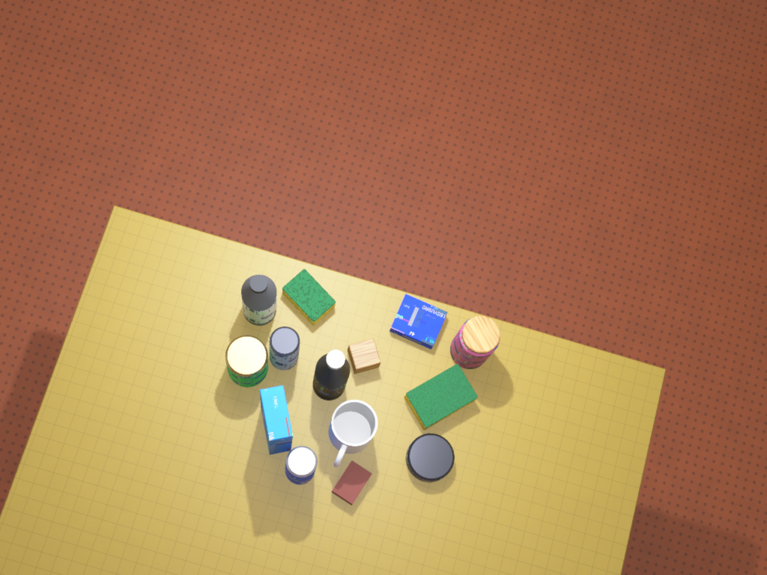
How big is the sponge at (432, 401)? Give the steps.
Real size ≈ 11.6 cm
Endpoints: (412, 413), (467, 381)
Apparent size = sqrt((467 - 412)^2 + (413 - 381)^2) = 64 px
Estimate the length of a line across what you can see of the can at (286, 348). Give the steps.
Real size ≈ 5.0 cm
Endpoints: (270, 348), (299, 348)
Apparent size = 299 - 270 = 29 px
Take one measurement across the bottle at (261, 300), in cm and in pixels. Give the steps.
Real size ≈ 5.8 cm
Endpoints: (242, 300), (276, 300)
Apparent size = 276 - 242 = 34 px
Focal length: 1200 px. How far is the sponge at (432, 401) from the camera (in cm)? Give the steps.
Distance from the camera = focal length * real size / apparent size = 1200 * 11.6 / 64 = 217.5 cm
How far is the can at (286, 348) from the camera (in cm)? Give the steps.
Distance from the camera = focal length * real size / apparent size = 1200 * 5.0 / 29 = 206.9 cm
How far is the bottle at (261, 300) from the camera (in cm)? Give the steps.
Distance from the camera = focal length * real size / apparent size = 1200 * 5.8 / 34 = 204.7 cm
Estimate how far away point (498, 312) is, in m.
2.933
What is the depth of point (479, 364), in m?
2.174
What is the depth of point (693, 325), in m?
2.971
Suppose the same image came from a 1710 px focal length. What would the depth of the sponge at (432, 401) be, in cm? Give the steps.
Distance from the camera = focal length * real size / apparent size = 1710 * 11.6 / 64 = 309.9 cm
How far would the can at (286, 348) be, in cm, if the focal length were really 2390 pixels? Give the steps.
Distance from the camera = focal length * real size / apparent size = 2390 * 5.0 / 29 = 412.1 cm
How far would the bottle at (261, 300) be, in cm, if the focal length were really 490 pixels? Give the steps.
Distance from the camera = focal length * real size / apparent size = 490 * 5.8 / 34 = 83.6 cm
